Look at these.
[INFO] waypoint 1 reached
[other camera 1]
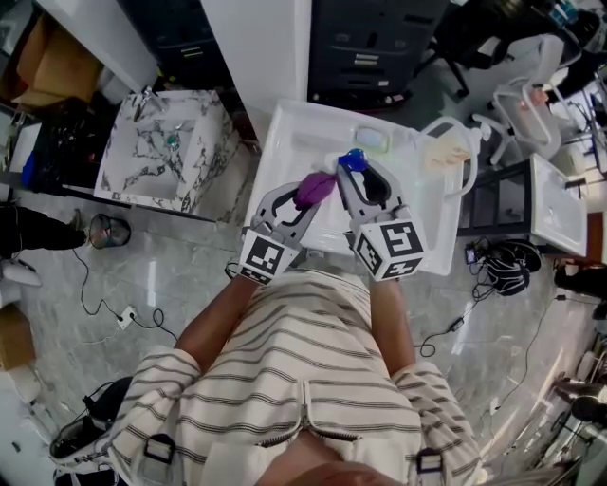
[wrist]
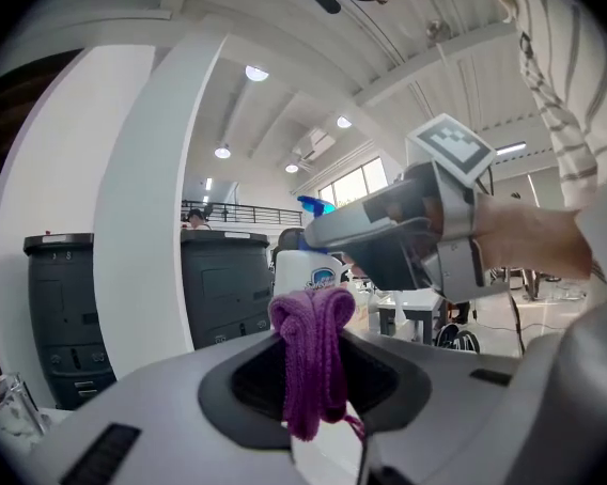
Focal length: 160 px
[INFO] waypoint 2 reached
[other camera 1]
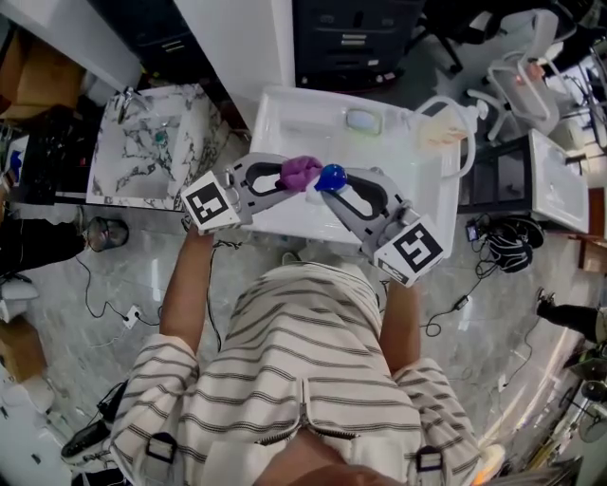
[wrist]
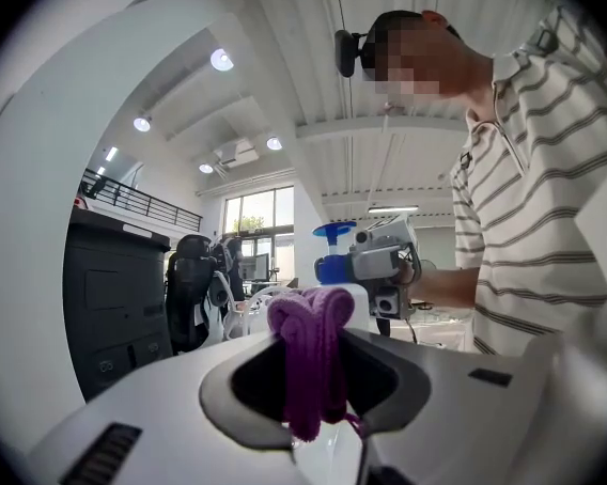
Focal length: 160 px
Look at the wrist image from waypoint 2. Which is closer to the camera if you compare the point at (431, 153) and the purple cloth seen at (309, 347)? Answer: The purple cloth seen at (309, 347).
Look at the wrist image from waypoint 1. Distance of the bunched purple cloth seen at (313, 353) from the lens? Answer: Looks like 2.9 inches.
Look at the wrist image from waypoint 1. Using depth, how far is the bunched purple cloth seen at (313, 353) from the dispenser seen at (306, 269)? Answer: Looks like 2.8 inches.
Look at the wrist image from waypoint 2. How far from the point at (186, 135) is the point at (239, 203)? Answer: I'd say 124.2 inches.
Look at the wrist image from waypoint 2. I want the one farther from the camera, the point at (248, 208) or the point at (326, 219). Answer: The point at (248, 208) is the more distant one.
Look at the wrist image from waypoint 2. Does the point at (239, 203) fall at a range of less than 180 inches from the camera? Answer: No
